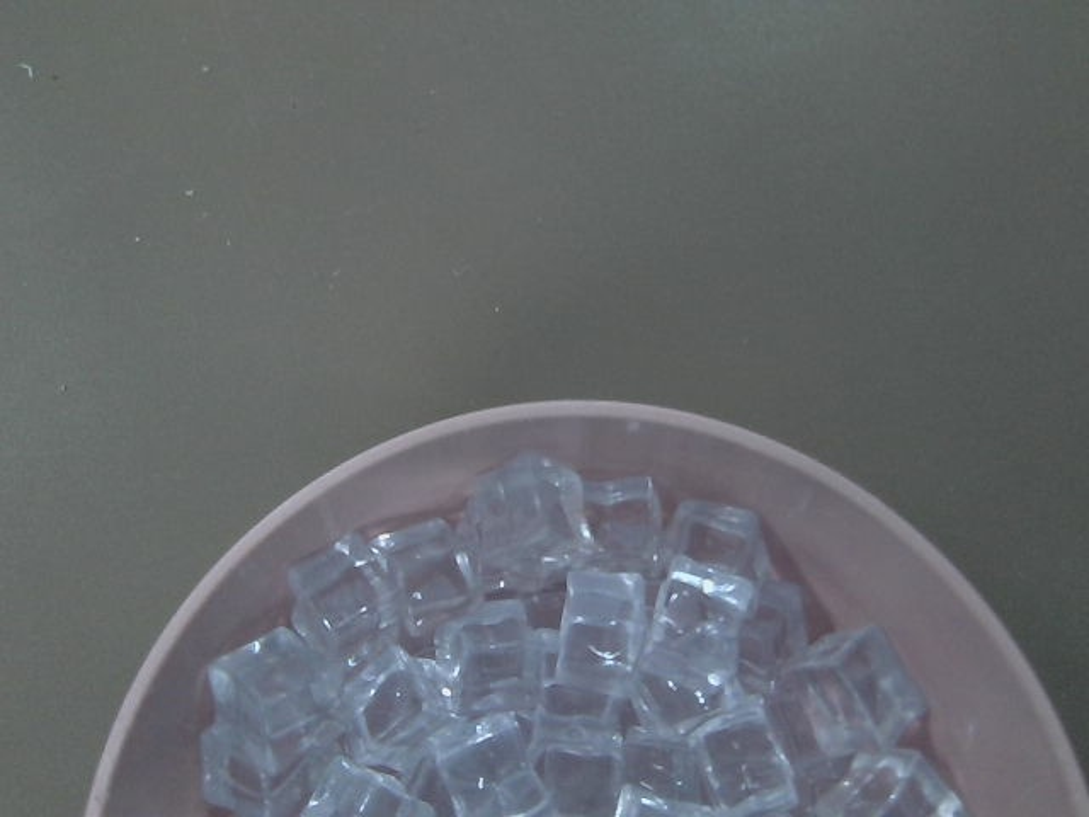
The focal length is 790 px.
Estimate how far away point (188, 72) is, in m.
0.297
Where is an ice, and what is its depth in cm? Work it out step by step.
Pixel: (523, 523)
Edges: (503, 467), (553, 580)
Apparent size = √((553 − 503)² + (580 − 467)²) = 124 px
Actual size ≈ 3.2 cm
Depth = focal length × actual size / apparent size = 790 × 3.2 / 124 = 20.4 cm
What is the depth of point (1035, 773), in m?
0.164
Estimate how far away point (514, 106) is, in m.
0.290
